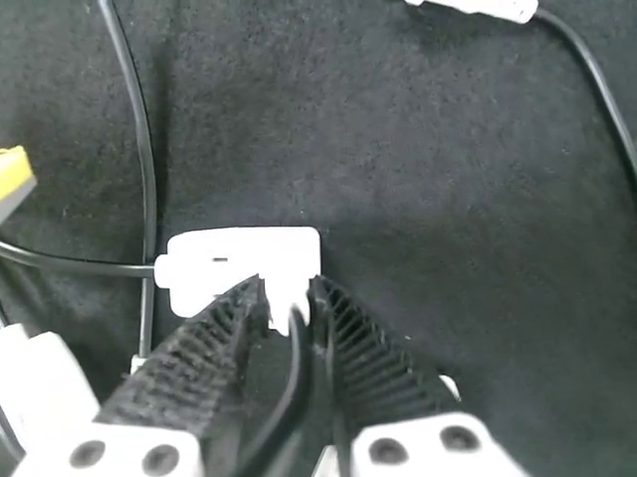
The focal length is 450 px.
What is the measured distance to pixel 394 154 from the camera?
149mm

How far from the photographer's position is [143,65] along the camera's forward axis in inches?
6.16

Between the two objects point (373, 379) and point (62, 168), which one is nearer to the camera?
point (373, 379)

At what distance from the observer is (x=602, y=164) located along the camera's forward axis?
0.141 metres

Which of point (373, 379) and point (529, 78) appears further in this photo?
point (529, 78)

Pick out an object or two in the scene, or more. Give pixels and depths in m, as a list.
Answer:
- white plug (244, 262): 0.142 m

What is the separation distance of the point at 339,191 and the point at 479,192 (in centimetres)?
4.5

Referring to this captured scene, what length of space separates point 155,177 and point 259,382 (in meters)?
0.083

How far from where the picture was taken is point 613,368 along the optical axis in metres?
0.147

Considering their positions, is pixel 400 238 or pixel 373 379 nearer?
pixel 373 379

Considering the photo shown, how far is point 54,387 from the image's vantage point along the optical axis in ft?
0.504

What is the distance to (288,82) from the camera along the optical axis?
0.494 feet

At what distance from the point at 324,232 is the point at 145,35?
91mm

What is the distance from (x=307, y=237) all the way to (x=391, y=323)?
44 millimetres

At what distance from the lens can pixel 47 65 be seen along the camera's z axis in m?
0.161

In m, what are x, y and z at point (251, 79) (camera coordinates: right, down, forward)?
(-0.021, -0.051, 0.152)

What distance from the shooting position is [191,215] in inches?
6.34

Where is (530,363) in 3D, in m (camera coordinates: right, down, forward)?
(0.072, 0.044, 0.151)
